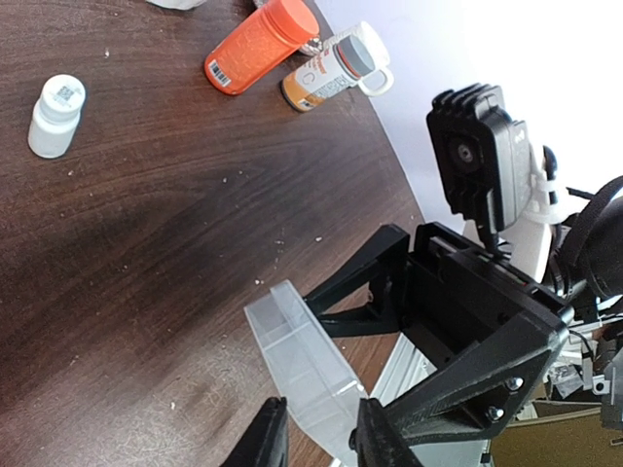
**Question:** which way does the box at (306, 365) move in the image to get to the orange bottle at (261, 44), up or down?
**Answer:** up

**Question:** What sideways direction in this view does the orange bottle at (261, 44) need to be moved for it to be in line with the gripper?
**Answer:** right

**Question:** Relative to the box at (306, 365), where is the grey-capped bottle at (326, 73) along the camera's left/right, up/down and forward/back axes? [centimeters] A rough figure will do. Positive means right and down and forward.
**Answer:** [1, -23, 23]

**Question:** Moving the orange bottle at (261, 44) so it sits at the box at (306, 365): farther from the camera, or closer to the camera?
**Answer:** closer

